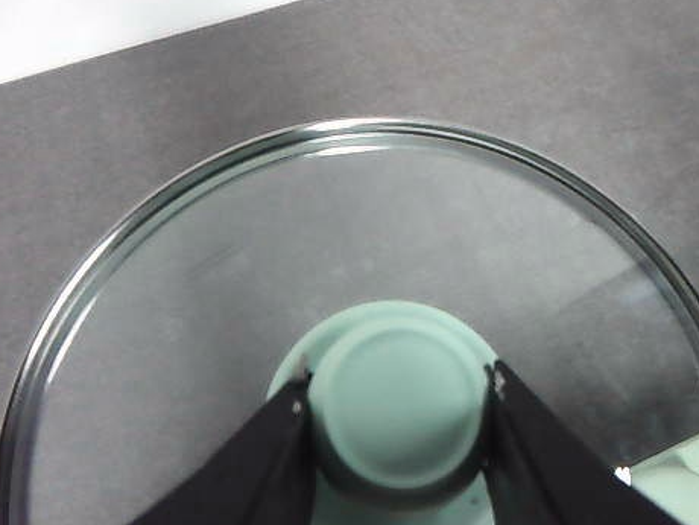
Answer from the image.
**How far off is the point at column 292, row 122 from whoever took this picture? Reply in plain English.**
The distance between the lens and the point at column 292, row 122 is 45.8 centimetres.

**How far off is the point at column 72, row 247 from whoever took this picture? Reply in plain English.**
The distance between the lens and the point at column 72, row 247 is 42.5 centimetres.

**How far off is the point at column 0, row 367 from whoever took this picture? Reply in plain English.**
The distance between the lens and the point at column 0, row 367 is 39.8 centimetres.

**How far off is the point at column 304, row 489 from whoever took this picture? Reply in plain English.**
The distance between the lens and the point at column 304, row 489 is 11.1 centimetres.

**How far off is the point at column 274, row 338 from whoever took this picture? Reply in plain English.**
The distance between the lens and the point at column 274, row 338 is 39.0 centimetres.

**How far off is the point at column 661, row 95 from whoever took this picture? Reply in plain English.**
The distance between the lens and the point at column 661, row 95 is 46.8 centimetres.

